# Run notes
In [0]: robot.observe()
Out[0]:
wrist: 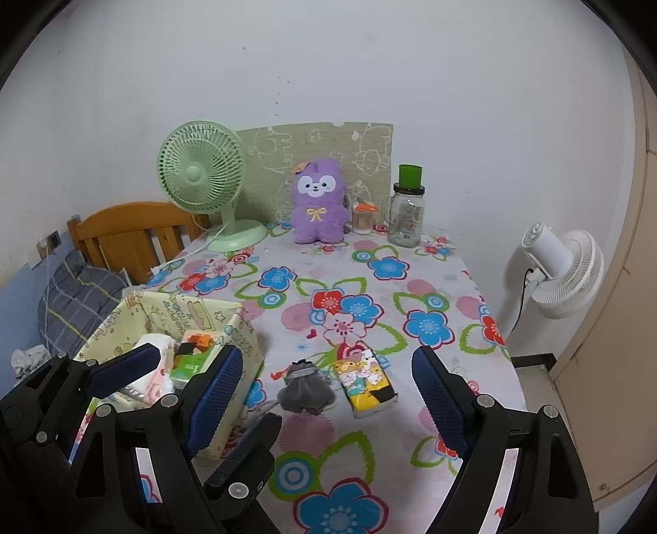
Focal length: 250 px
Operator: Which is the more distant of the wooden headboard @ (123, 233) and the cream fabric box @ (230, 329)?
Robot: The wooden headboard
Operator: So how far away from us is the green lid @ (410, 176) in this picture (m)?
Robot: Roughly 0.495 metres
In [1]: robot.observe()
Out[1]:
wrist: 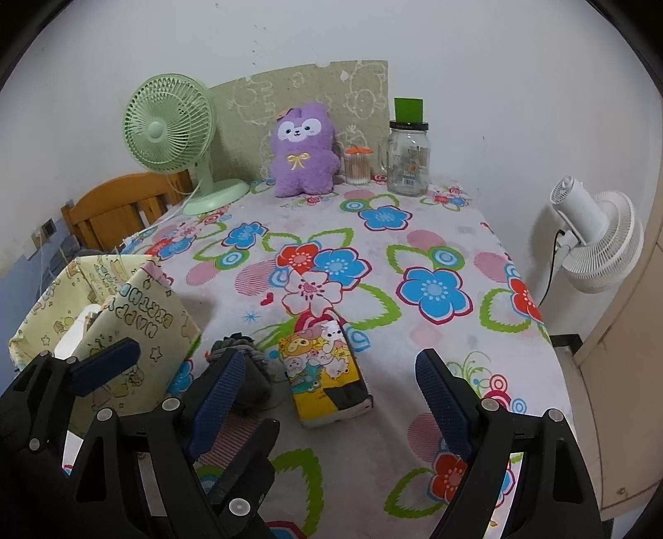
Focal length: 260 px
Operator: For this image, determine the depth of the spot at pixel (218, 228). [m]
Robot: Roughly 0.424 metres
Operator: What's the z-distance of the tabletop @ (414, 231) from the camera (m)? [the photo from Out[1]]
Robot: Roughly 0.346 metres
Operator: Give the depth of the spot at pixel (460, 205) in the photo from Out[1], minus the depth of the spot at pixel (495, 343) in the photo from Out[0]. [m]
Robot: 0.095 metres
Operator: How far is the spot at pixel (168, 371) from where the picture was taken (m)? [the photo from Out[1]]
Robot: Roughly 0.184 metres
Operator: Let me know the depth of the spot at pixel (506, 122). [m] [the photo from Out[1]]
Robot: Roughly 0.406 metres
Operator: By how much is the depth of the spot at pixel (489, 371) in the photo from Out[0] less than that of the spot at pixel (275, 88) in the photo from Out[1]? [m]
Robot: 0.182 metres
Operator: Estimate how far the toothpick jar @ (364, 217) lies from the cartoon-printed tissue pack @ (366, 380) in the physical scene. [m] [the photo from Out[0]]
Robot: Roughly 0.443 metres
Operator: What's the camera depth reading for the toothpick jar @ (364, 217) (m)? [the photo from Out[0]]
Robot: Roughly 0.614 metres
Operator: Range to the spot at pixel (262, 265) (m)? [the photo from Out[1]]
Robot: Roughly 0.316 metres
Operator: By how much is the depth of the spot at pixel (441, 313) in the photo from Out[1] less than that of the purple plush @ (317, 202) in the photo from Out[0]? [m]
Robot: 0.342 metres
